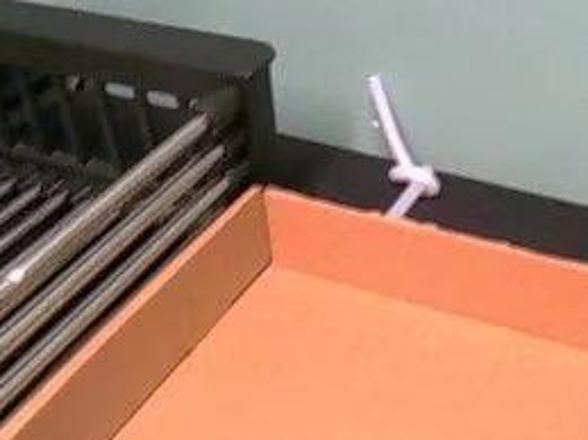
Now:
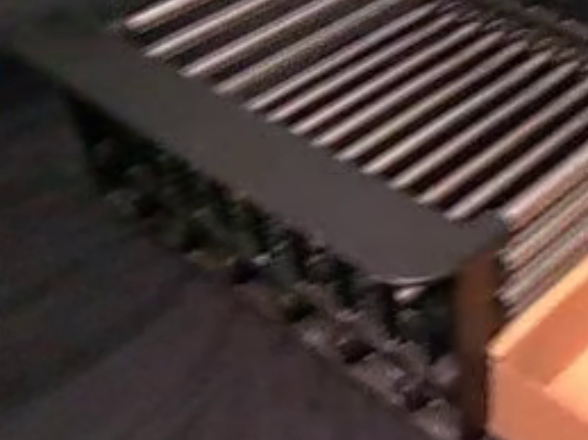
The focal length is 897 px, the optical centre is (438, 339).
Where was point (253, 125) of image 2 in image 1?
out of view
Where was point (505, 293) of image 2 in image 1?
out of view
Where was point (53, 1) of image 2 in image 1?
out of view
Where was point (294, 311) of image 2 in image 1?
out of view
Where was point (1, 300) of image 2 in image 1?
out of view
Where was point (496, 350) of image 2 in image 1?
out of view
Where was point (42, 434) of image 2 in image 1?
out of view
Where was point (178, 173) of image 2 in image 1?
out of view
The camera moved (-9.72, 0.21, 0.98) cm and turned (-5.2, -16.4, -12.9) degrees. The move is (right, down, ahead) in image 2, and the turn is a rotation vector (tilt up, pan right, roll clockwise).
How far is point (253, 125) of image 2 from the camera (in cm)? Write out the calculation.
Same point in image 1: out of view, so can't triangulate
Depth: about 28.0 cm
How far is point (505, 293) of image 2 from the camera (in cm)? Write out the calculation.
Same point in image 1: out of view, so can't triangulate
Depth: about 27.3 cm
